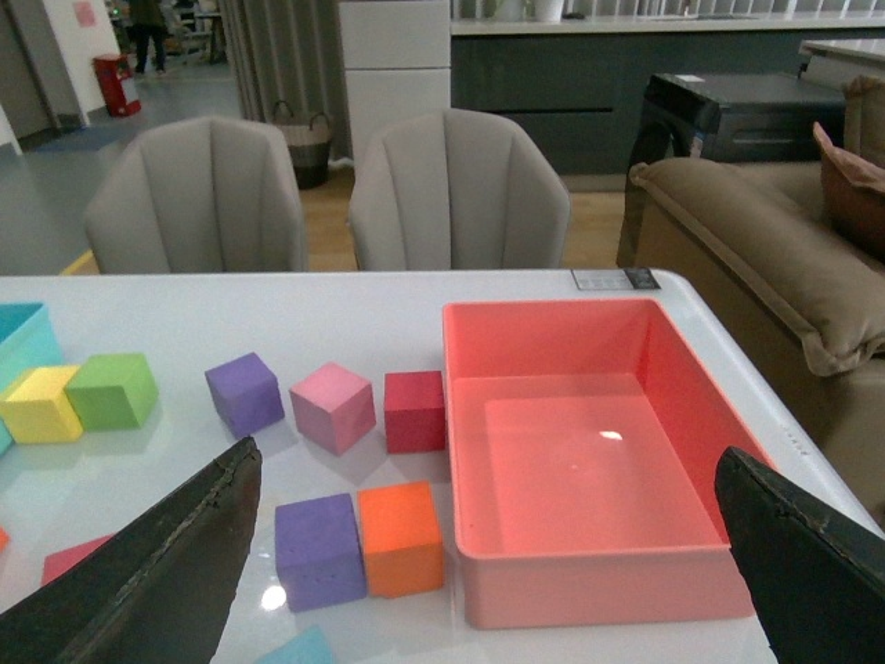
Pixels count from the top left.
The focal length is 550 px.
(1) How far apart are the jaw tips and the sky blue block @ (309,639)?
Solution: 37.6 centimetres
